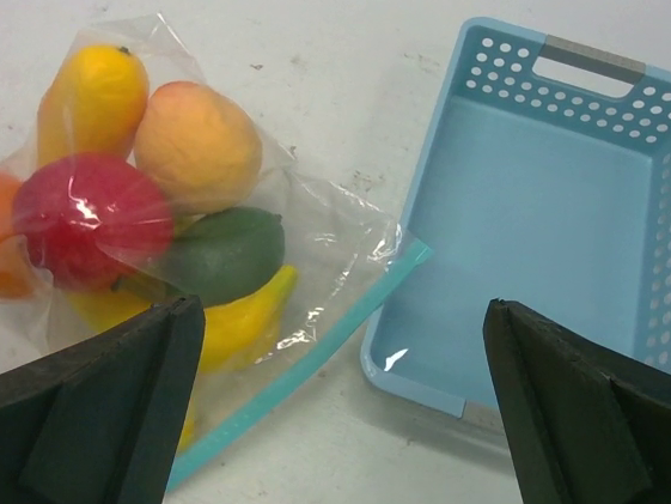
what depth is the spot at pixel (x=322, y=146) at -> 44.7 centimeters
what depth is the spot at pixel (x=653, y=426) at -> 6.7 centimeters
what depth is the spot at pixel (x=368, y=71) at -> 47.8 centimeters
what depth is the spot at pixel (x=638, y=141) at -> 44.1 centimeters
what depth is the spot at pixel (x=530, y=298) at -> 40.1 centimeters
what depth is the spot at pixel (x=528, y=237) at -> 42.0 centimeters
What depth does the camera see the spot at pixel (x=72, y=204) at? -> 26.4 centimeters
